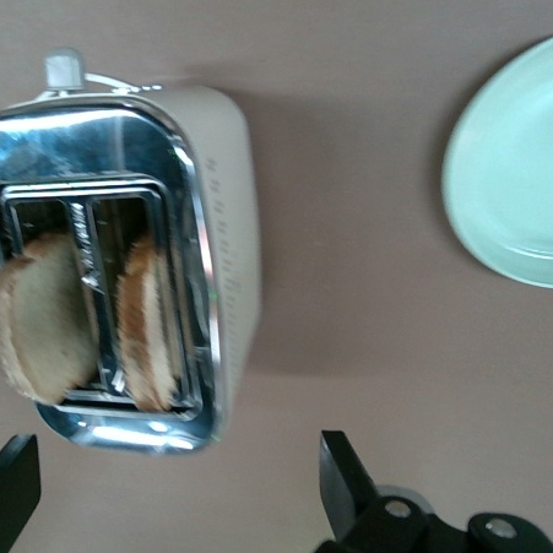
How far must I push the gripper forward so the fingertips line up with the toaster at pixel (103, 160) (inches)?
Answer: Still 4.2 inches.
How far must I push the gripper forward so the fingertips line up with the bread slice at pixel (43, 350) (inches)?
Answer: Still 5.2 inches.
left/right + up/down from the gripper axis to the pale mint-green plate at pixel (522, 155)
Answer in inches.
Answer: The gripper should go 10.0 inches right and 5.1 inches up.
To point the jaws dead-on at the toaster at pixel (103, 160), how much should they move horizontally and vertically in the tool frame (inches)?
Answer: The sideways and vertical offset from the gripper's axis to the toaster at pixel (103, 160) is 2.0 inches left and 4.4 inches up.
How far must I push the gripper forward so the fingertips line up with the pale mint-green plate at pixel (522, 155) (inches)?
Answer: Still 8.6 inches.
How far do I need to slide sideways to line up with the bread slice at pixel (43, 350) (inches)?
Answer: Roughly 3.8 inches left.
